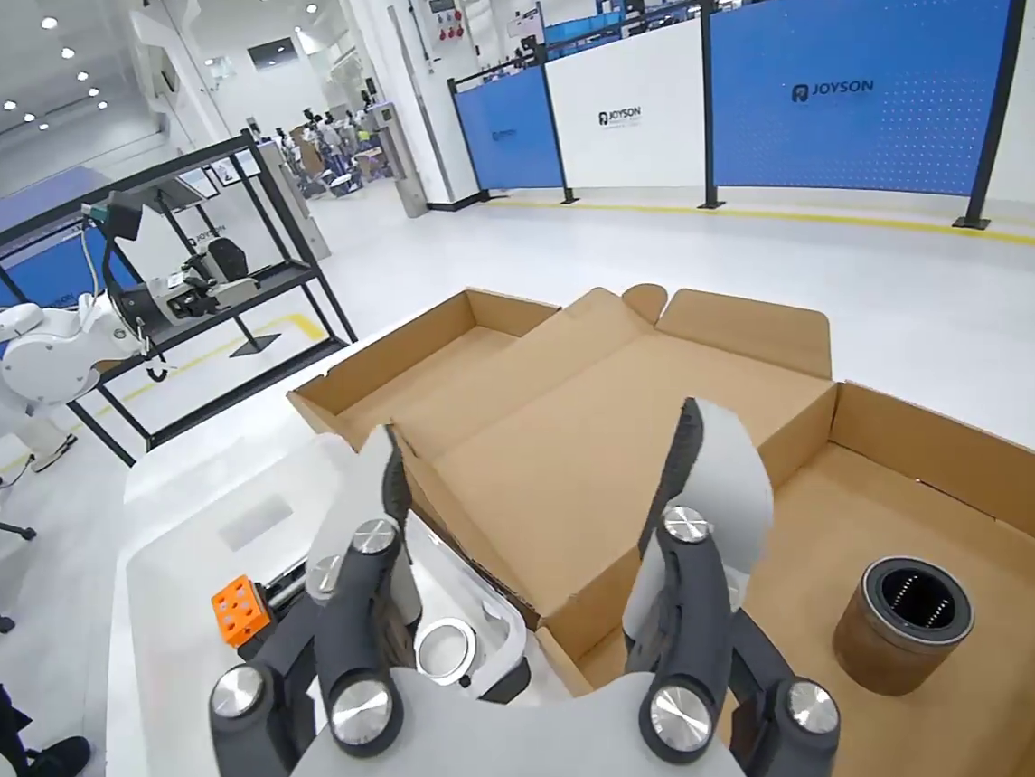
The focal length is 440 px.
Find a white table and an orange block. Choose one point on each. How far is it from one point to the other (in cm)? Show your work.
White table: pixel (166, 492), depth ≈ 59.0 cm
Orange block: pixel (234, 611), depth ≈ 34.2 cm
Offset in the image plane ≈ 27.7 cm
Depth offset = 59.0 − 34.2 = 24.8 cm
Straight-line distance = √(offset in the image plane² + depth offset²) = √(27.7² + 24.8²) = 37.2 cm
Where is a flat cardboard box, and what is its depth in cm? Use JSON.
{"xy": [979, 495], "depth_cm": 29.9}
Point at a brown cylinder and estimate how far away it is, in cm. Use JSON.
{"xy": [904, 626], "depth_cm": 20.4}
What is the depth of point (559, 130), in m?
3.276
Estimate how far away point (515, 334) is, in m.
0.672
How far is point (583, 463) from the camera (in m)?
0.362
